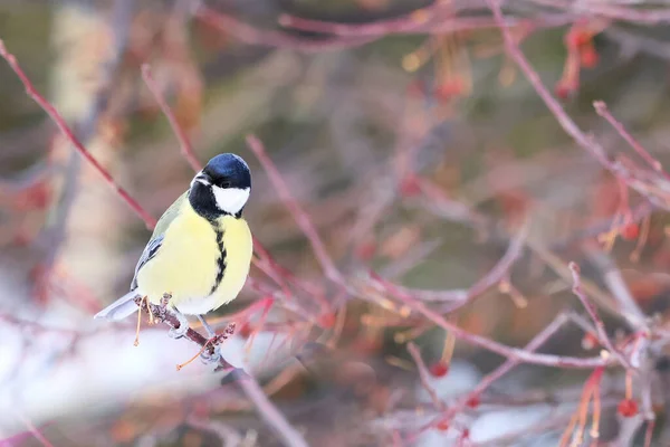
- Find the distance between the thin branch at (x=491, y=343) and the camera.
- 33.5in
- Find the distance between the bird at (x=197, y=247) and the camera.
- 23.5in
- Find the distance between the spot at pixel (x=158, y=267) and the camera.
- 23.4in
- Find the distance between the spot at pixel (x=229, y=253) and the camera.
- 22.8in
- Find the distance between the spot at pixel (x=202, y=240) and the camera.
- 23.4in
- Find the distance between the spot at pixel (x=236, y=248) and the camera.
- 22.6in
